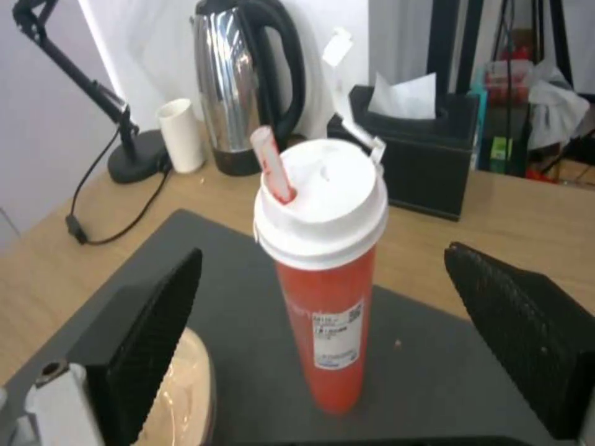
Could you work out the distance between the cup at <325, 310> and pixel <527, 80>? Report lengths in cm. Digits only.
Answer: 94.3
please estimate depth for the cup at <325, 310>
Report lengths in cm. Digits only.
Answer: 20.5
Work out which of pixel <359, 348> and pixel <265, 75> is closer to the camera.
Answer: pixel <359, 348>
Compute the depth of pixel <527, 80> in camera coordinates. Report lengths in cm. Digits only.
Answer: 82.5
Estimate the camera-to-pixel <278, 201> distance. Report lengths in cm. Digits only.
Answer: 18.4
